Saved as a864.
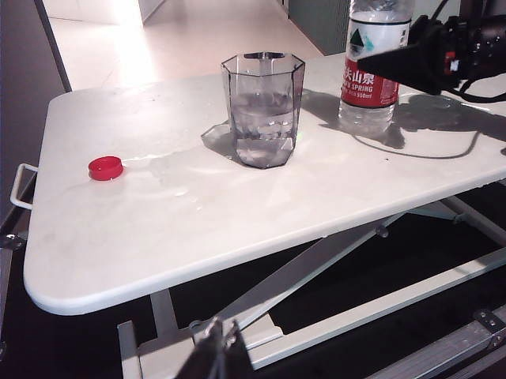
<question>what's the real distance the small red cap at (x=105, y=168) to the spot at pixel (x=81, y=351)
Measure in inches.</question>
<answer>About 11.3 inches</answer>
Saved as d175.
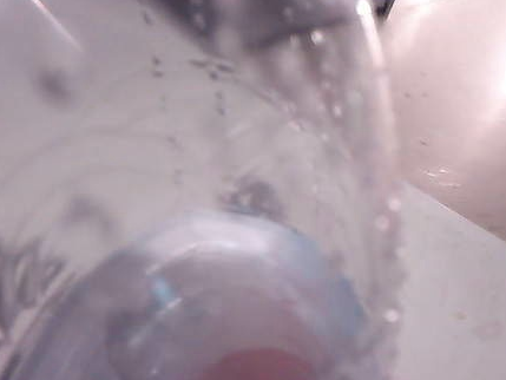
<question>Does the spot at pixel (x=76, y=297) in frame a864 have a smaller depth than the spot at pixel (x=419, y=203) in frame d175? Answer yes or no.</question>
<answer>Yes</answer>
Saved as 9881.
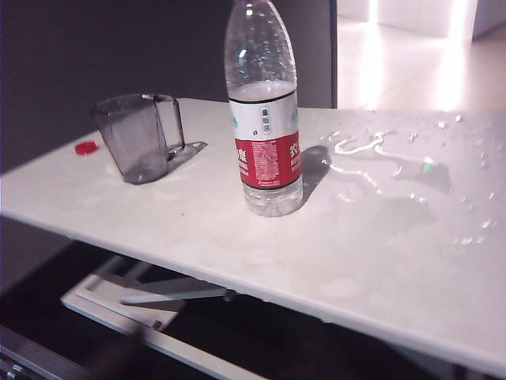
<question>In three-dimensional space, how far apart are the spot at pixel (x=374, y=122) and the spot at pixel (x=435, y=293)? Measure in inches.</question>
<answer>About 14.5 inches</answer>
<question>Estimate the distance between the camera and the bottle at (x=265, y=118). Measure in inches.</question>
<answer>About 13.0 inches</answer>
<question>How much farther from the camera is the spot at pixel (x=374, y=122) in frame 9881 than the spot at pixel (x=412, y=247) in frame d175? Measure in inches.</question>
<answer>10.4 inches</answer>
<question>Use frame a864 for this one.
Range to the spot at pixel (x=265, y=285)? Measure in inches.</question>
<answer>About 20.1 inches</answer>
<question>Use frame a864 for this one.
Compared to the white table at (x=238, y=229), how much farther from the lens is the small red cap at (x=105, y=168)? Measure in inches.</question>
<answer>About 2.7 inches</answer>
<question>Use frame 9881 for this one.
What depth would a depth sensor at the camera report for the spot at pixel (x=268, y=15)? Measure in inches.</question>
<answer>About 12.0 inches</answer>
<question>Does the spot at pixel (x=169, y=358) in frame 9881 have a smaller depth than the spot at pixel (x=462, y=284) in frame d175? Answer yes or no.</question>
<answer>No</answer>
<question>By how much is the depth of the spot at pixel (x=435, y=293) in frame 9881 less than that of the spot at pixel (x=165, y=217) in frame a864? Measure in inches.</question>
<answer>1.9 inches</answer>
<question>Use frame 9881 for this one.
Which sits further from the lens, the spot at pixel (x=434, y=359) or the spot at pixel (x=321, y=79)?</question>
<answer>The spot at pixel (x=321, y=79)</answer>
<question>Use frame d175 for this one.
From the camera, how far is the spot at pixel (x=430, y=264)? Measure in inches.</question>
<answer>About 12.5 inches</answer>
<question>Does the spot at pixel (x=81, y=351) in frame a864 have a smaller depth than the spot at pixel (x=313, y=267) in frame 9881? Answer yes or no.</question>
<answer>No</answer>
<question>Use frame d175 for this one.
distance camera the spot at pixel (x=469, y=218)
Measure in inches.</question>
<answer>About 14.3 inches</answer>
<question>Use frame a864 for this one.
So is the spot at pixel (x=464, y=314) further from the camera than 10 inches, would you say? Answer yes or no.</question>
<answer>Yes</answer>
